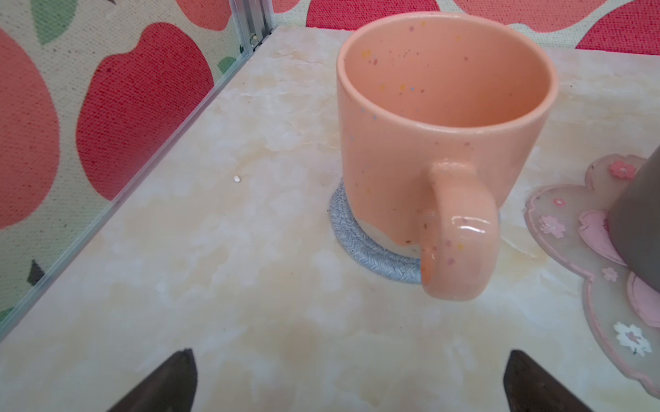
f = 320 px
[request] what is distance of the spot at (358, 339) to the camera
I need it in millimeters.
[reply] Estimated at 163 millimeters.
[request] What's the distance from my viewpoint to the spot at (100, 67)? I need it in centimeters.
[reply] The depth is 26.4 centimeters.
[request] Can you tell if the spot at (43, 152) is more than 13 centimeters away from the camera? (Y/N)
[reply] Y
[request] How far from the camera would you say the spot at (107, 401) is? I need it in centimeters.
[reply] That's 15.8 centimeters.
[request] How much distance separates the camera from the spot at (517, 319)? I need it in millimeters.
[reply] Its depth is about 161 millimeters.
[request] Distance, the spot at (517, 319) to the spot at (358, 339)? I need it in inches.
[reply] roughly 3.2 inches
